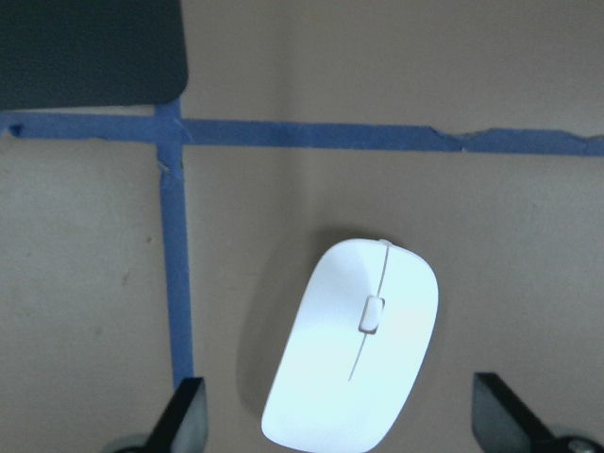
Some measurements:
Input: What about the mouse, within 1cm of the jaw tips? Write 1 for yes and 0 for no.
Output: 0
